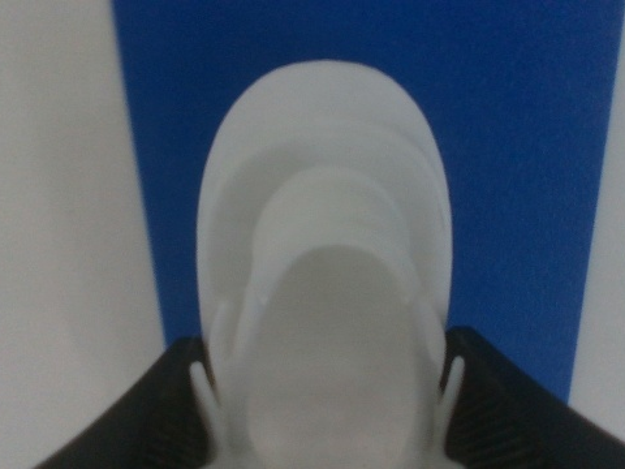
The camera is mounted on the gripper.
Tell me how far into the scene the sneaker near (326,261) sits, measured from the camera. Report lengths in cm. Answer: Approximately 13.1cm.
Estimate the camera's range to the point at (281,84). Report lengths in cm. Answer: Looks like 13.9cm.
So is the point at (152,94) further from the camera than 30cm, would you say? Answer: no
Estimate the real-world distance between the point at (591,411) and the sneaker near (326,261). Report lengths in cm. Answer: I'd say 9.2cm.
